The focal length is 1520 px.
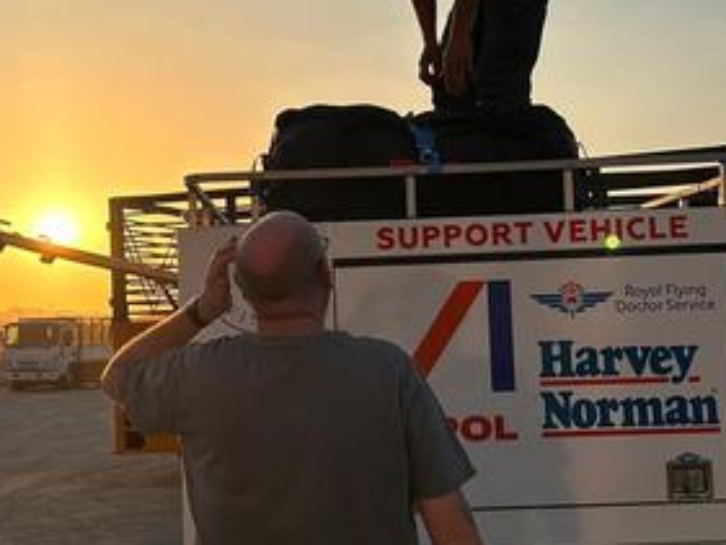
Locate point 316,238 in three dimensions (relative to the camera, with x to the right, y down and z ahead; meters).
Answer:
(-0.10, -0.07, 3.18)

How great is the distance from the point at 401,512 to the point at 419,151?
79.2 inches

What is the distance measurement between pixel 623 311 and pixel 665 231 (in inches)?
10.3

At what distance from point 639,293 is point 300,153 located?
1.19 metres

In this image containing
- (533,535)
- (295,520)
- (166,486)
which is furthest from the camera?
(166,486)

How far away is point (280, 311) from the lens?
125 inches

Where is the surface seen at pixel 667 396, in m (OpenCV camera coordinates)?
(0.88, 0.36, 4.42)

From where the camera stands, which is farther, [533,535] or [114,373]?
[533,535]

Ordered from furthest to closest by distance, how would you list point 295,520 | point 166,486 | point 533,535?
1. point 166,486
2. point 533,535
3. point 295,520

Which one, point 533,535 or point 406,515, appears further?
point 533,535

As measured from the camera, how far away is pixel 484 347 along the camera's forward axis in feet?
14.5

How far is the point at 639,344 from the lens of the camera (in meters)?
4.42

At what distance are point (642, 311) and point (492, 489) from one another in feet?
2.21

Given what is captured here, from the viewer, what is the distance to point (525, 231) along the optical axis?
4447mm

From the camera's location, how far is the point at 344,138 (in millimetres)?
4887

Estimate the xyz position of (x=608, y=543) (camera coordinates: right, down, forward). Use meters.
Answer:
(0.70, 0.78, 4.40)

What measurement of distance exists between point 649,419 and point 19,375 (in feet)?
136

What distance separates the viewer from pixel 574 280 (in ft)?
14.5

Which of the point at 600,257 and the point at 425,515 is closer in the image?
the point at 425,515

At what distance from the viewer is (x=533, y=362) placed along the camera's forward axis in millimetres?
4409

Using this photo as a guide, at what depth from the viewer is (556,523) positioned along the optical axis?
439 cm

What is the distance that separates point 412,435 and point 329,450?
0.58 ft

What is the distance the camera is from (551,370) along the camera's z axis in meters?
4.41
